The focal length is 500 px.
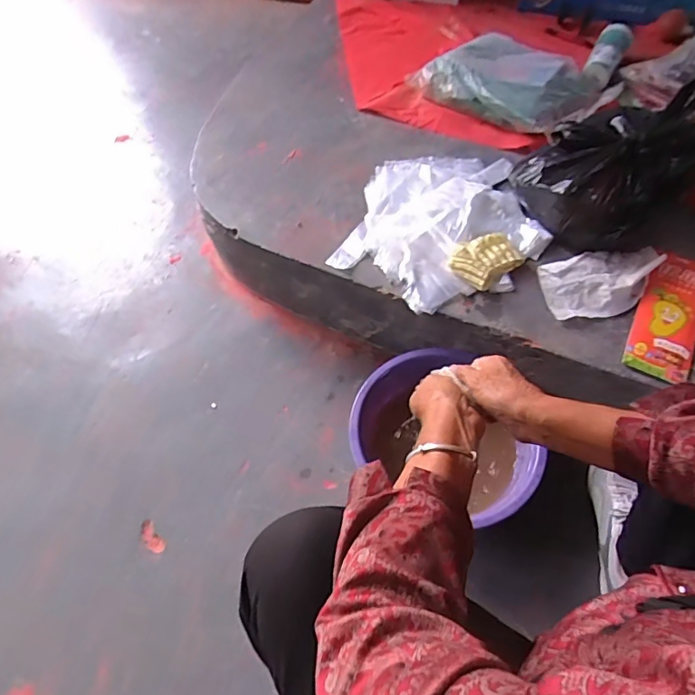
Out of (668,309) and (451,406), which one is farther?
(668,309)

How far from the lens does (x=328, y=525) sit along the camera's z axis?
0.416 metres

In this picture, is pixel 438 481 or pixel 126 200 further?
pixel 126 200

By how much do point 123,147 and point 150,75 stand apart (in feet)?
1.231

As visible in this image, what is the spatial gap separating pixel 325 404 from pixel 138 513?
0.359m

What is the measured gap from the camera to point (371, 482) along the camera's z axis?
0.386 meters

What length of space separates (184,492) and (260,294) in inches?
16.20

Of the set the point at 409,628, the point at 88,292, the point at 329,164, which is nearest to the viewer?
the point at 409,628

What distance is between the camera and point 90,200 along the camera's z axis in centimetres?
121.1

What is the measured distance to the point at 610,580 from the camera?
2.366ft

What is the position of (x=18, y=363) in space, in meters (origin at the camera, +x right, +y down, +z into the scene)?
(-0.647, 0.031, 0.986)

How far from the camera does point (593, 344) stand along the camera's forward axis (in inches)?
30.73

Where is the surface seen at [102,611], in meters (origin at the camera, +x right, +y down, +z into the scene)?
(-0.365, 0.393, 0.747)

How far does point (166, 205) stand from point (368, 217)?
554mm

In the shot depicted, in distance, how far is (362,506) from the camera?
14.76 inches

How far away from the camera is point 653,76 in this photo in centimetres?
116.5

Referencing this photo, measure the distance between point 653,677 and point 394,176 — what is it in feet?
3.040

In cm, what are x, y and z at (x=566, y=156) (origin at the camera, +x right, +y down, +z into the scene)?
(37.9, -33.1, 86.6)

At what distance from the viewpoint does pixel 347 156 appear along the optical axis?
972 mm

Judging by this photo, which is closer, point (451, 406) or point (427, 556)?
point (427, 556)

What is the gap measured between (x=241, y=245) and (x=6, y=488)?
22.63 inches

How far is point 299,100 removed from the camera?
109.0 centimetres

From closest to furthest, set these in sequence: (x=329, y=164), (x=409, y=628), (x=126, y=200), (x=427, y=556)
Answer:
(x=409, y=628) < (x=427, y=556) < (x=329, y=164) < (x=126, y=200)
